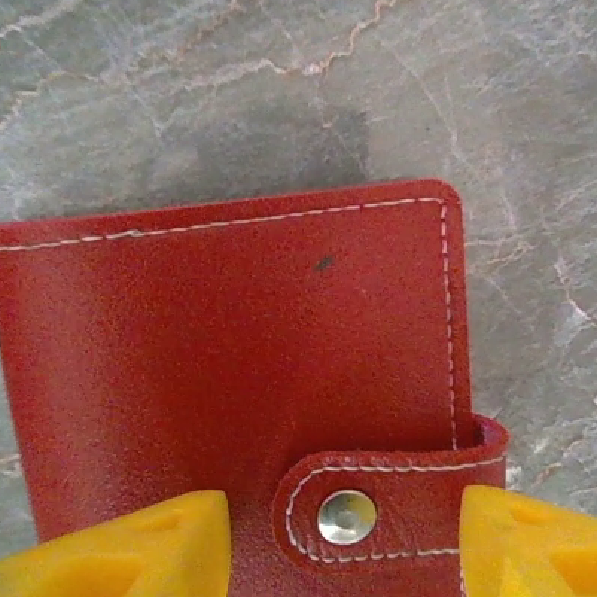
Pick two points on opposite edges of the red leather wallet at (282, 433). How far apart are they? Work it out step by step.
Physical size ~ 7.8 cm
Opposite edges: (24, 461), (473, 413)
Size in the image = sqrt((473 - 24)**2 + (461 - 413)**2) = 452 px
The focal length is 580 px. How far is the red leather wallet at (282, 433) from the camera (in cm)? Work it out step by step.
Depth = focal length * physical size / size in the image = 580 * 7.8 / 452 = 10.0 cm
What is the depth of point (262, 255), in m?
0.09
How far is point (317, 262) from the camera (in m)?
0.09
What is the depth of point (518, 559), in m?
0.07
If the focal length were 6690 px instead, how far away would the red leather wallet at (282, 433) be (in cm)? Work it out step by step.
Depth = focal length * physical size / size in the image = 6690 * 7.8 / 452 = 115.4 cm
